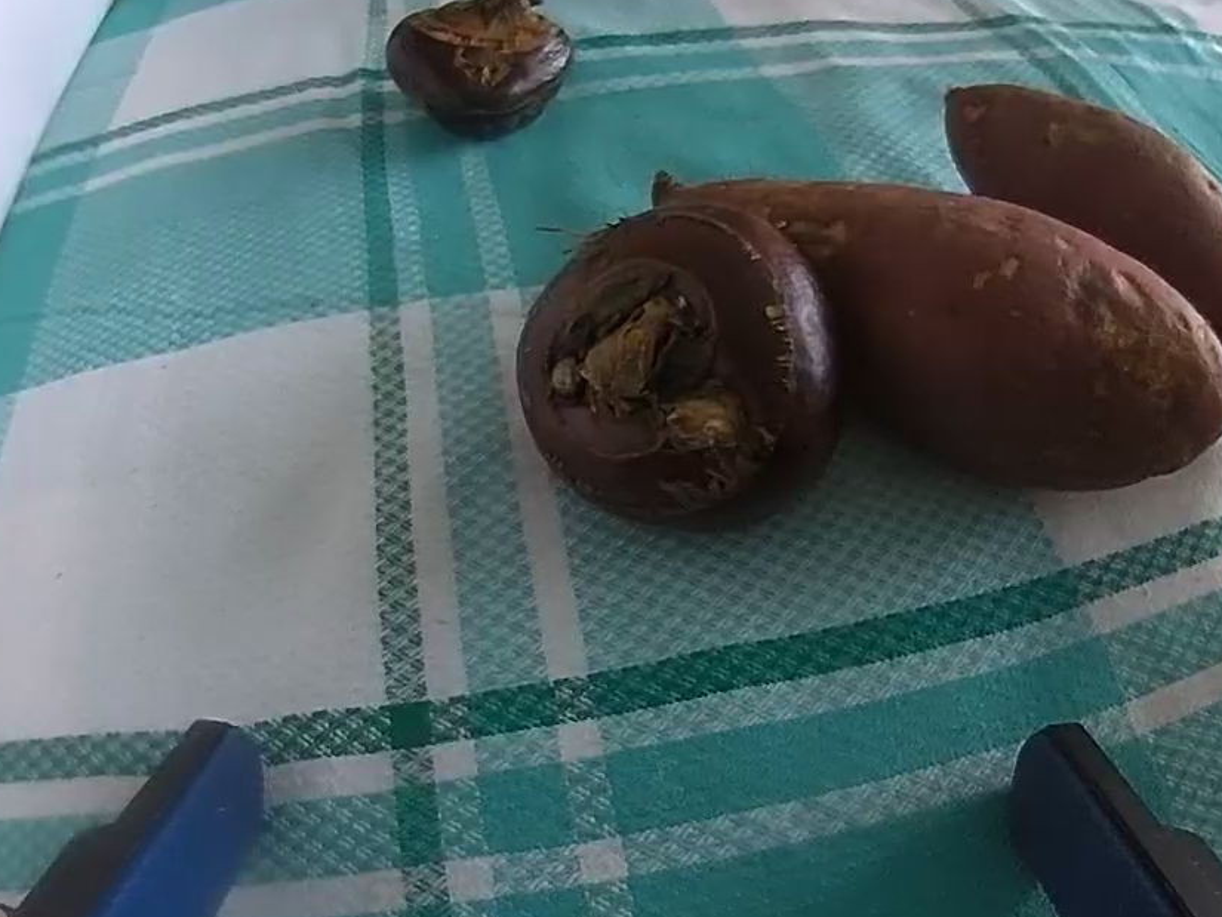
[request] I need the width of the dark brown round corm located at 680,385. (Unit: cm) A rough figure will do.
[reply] 4 cm
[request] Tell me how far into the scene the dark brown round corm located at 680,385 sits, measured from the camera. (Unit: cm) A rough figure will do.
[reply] 12 cm
